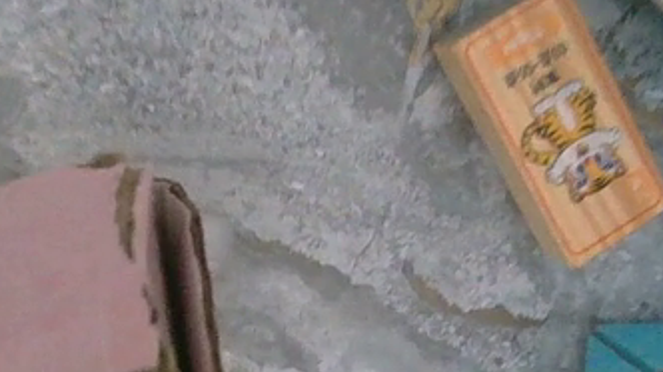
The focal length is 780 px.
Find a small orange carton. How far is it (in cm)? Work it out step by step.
Position in the image: (534, 83)
Endpoints: (499, 16), (620, 239)
Apparent size = √((620 - 499)² + (239 - 16)²) = 254 px
Actual size ≈ 5.9 cm
Depth = focal length · actual size / apparent size = 780 · 5.9 / 254 = 18.1 cm
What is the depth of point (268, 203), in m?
0.181
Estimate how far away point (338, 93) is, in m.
0.180
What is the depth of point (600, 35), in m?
0.188
